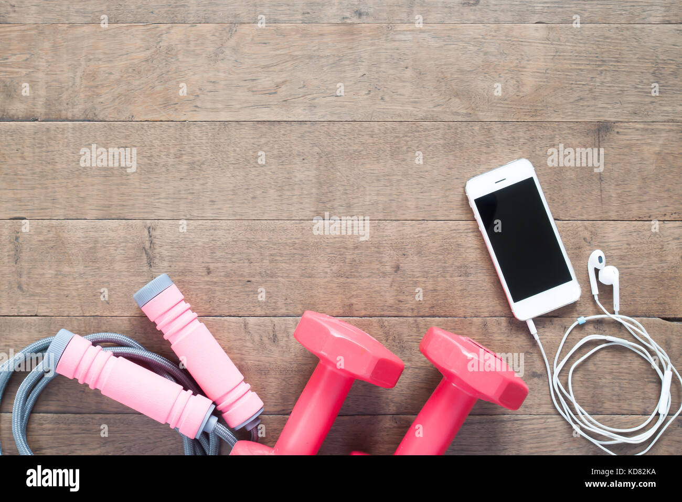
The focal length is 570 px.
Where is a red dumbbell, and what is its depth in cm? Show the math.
Location: (328, 382)
Edge pixels: (276, 453), (365, 333)
Apparent size = sqrt((365 - 276)^2 + (453 - 333)^2) = 149 px
True size: about 10.8 cm
Distance from the camera = focal length * true size / apparent size = 570 * 10.8 / 149 = 41.3 cm
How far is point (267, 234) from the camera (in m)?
0.473
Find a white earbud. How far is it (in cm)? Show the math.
Location: (611, 281)
Edge pixels: (606, 266), (617, 313)
Apparent size = sqrt((617 - 606)^2 + (313 - 266)^2) = 48 px
True size: about 3.9 cm
Distance from the camera = focal length * true size / apparent size = 570 * 3.9 / 48 = 46.3 cm
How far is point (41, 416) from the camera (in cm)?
46.6
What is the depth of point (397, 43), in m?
0.480
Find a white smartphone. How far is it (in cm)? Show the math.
Location: (523, 239)
Edge pixels: (494, 169), (550, 310)
Apparent size = sqrt((550 - 494)^2 + (310 - 169)^2) = 152 px
True size: about 12.4 cm
Distance from the camera = focal length * true size / apparent size = 570 * 12.4 / 152 = 46.5 cm
